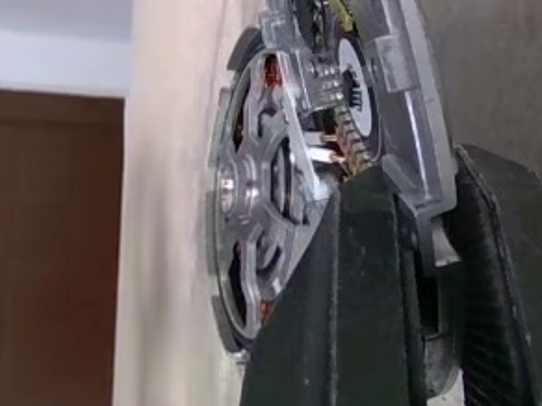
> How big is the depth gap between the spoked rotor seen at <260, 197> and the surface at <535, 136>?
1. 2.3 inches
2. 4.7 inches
1. 2.3 inches
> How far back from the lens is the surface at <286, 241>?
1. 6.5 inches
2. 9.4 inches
1. 6.5 inches
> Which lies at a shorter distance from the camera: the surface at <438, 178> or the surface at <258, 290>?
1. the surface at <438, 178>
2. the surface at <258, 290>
1. the surface at <438, 178>
